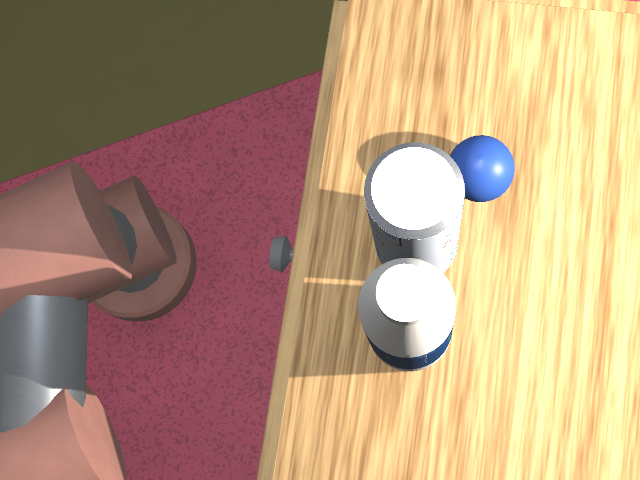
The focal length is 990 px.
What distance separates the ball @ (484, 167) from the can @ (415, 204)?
0.112 metres
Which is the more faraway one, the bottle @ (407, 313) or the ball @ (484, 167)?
the ball
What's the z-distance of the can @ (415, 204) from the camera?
0.514 metres
